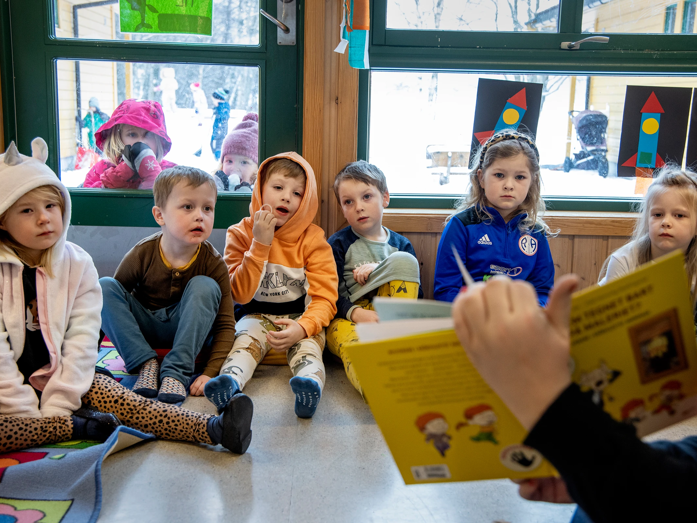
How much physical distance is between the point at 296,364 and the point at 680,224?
4.07 feet

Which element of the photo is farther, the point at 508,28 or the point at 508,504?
the point at 508,28

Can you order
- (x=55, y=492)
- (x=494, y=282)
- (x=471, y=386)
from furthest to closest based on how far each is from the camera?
(x=55, y=492) → (x=471, y=386) → (x=494, y=282)

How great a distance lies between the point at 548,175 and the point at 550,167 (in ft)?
0.11

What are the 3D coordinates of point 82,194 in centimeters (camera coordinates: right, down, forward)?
(-102, -26, 218)

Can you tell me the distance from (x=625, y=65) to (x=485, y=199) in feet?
2.53

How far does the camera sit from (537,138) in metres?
2.27

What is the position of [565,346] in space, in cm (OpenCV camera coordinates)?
(19, 8, 51)

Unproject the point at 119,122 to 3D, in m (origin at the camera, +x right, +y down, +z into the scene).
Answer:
(-0.84, -0.51, 2.11)

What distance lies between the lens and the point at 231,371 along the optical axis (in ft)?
5.32

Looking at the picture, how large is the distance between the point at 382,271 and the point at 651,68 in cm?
133

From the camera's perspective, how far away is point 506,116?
2.21m

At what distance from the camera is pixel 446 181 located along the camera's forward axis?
2307 millimetres

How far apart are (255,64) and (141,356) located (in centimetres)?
113

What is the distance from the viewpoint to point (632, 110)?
2.23 metres

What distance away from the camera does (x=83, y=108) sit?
2159 mm

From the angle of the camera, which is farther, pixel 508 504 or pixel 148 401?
pixel 148 401

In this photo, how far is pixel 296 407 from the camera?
1.52 metres

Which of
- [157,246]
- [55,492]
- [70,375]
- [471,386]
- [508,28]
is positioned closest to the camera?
[471,386]

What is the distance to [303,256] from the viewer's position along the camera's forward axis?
1.93 meters

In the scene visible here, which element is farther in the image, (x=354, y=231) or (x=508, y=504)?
(x=354, y=231)

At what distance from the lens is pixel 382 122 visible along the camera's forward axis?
223cm

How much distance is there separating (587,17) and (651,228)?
884mm
